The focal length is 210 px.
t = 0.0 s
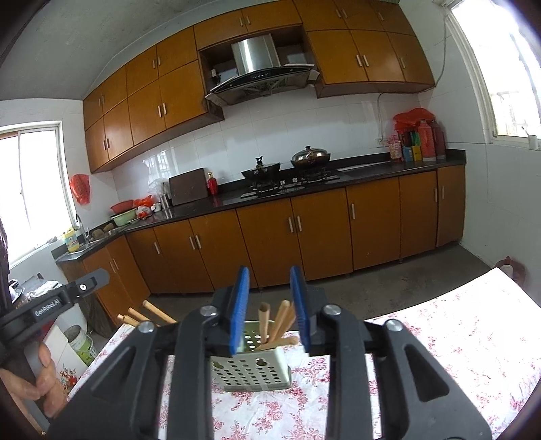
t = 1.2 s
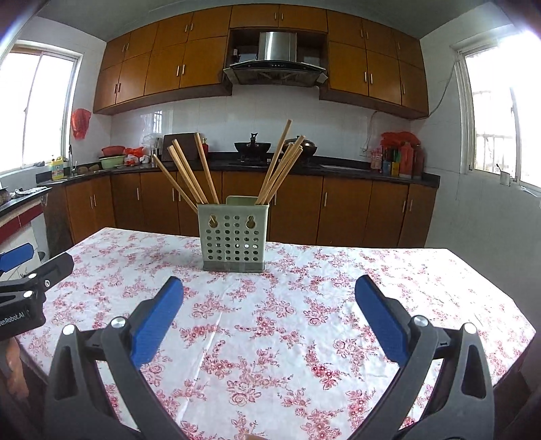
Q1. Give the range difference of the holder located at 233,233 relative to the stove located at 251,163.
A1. My estimate is -1.18 m.

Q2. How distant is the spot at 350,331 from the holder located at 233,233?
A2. About 0.27 m.

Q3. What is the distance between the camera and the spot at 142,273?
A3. Looks like 0.37 m.

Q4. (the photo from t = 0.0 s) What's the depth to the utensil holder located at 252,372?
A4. The utensil holder located at 252,372 sits about 0.27 m away.

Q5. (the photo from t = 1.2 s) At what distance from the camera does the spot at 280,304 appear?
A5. About 0.33 m.

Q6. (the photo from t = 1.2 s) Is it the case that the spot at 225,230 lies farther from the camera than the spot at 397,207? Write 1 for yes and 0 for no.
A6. 0

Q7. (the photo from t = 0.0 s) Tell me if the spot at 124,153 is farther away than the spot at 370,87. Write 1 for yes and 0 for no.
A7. 1

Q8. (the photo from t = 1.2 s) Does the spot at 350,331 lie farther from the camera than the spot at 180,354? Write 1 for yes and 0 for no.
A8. 1

